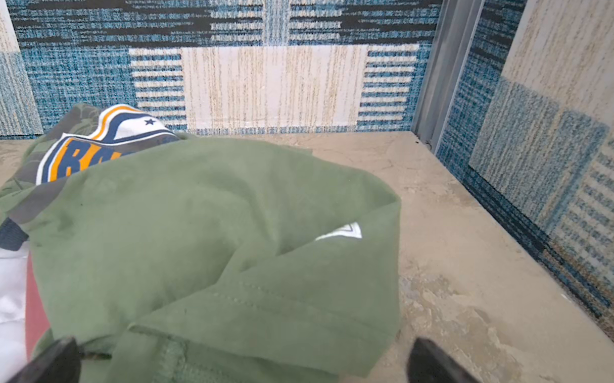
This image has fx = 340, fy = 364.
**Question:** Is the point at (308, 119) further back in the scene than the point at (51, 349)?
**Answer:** Yes.

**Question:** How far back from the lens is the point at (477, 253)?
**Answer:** ~33.4 centimeters.

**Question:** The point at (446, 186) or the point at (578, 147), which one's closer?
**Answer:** The point at (578, 147).

